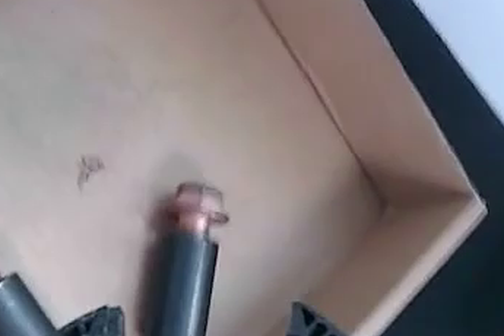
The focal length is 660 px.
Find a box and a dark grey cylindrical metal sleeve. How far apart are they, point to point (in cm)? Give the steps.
Box: at (159, 27), depth ≈ 22.2 cm
Dark grey cylindrical metal sleeve: at (183, 288), depth ≈ 20.5 cm
Gap in the image plane ≈ 8.6 cm
Depth gap = 22.2 − 20.5 = 1.7 cm
Straight-line distance = √(gap in the image plane² + depth gap²) = √(8.6² + 1.7²) = 8.8 cm
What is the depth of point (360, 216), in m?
0.245
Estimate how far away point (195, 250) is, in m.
0.208
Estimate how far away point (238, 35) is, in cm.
23.5
